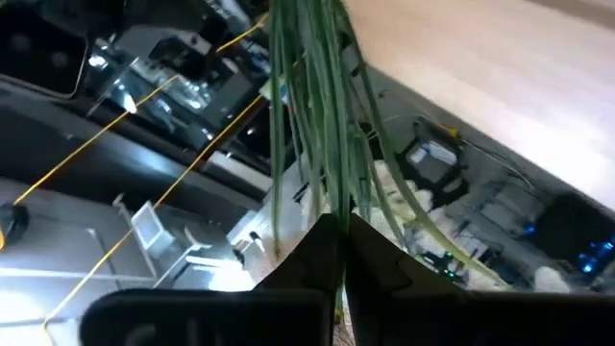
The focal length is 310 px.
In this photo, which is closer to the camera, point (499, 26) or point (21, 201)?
point (499, 26)

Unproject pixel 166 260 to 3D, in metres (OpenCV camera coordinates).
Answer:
(-1.556, 0.916, 3.357)

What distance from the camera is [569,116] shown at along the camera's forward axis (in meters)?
0.244

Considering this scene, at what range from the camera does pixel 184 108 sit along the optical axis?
3564mm

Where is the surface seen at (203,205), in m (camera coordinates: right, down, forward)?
(-1.424, 0.383, 4.137)

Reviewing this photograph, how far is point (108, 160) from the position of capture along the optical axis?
324.3 centimetres

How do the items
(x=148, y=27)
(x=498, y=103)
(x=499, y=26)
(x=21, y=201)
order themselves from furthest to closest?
(x=21, y=201) > (x=498, y=103) > (x=499, y=26) > (x=148, y=27)

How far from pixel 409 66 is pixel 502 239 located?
2850mm

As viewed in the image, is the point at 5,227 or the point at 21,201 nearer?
the point at 5,227

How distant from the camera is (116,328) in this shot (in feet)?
0.122

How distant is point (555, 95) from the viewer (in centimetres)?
23.7

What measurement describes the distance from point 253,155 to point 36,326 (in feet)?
8.945

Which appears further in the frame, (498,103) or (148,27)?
(498,103)

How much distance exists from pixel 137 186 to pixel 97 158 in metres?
0.530

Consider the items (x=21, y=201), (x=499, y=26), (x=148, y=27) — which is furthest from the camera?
(x=21, y=201)

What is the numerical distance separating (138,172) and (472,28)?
12.600 ft

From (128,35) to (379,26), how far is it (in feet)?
0.768

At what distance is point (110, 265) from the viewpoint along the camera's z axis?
115.59 inches

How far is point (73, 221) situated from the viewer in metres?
2.952

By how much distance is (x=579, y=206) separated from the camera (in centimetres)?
217.3

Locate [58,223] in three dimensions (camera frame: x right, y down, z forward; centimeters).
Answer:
(-229.9, 42.9, 280.6)

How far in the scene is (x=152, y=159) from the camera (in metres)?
3.517

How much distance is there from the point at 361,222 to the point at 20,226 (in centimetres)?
340.5
